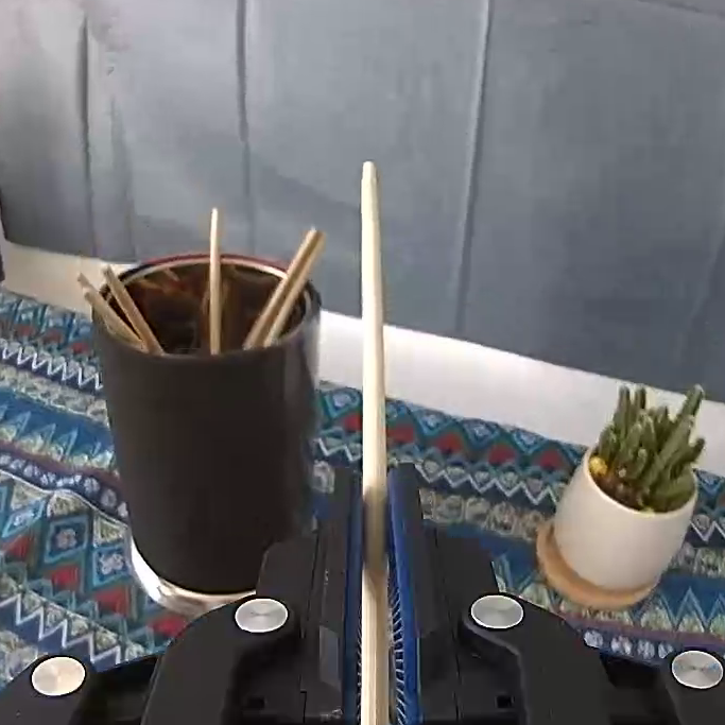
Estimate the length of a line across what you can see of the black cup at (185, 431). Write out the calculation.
Actual size ≈ 9.6 cm
Edges: (112, 430), (313, 435)
Size in the image = √((313 - 112)² + (435 - 430)²) = 201 px
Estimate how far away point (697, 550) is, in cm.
38.0
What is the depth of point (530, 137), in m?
0.474
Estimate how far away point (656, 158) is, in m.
0.444
